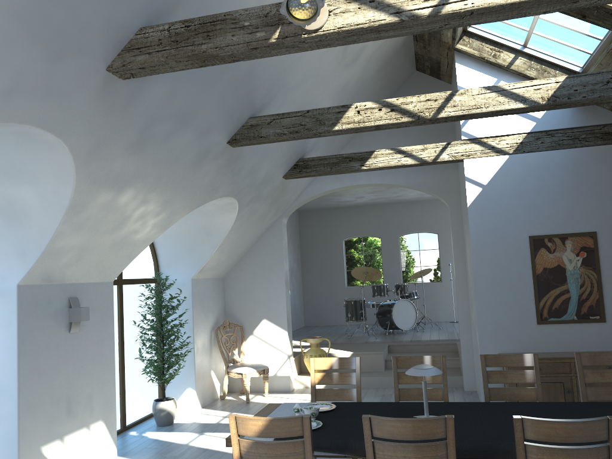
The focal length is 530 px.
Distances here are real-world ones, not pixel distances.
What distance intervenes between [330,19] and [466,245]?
16.5 ft

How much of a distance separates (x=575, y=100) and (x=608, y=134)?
2.16 m

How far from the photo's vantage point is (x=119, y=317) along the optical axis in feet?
21.5

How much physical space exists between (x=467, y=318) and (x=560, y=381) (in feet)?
6.25

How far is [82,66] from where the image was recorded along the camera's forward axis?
3.15 meters

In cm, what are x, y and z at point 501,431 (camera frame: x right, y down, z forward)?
(119, 123, 323)

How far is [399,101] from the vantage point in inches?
191

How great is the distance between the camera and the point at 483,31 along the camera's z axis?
648cm

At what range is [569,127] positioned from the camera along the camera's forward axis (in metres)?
6.32

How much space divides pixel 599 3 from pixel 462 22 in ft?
2.29

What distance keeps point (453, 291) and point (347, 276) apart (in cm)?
259

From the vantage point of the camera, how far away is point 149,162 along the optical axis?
4.44 m

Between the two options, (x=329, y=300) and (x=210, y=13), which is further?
(x=329, y=300)

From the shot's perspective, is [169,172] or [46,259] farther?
[169,172]

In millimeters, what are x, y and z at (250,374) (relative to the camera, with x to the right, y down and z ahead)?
(-804, 2086, 7628)

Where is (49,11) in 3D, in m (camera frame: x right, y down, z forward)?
(-1.32, -1.12, 2.72)

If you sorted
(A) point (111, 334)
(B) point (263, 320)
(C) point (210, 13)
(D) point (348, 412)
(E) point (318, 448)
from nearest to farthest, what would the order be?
(E) point (318, 448) → (C) point (210, 13) → (D) point (348, 412) → (A) point (111, 334) → (B) point (263, 320)

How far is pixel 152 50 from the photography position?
10.6 feet

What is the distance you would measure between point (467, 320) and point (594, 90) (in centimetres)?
403

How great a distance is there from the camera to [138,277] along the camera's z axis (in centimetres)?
707

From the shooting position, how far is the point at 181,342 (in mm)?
6933

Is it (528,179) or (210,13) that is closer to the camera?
(210,13)

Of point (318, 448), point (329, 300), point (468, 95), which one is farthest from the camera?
point (329, 300)
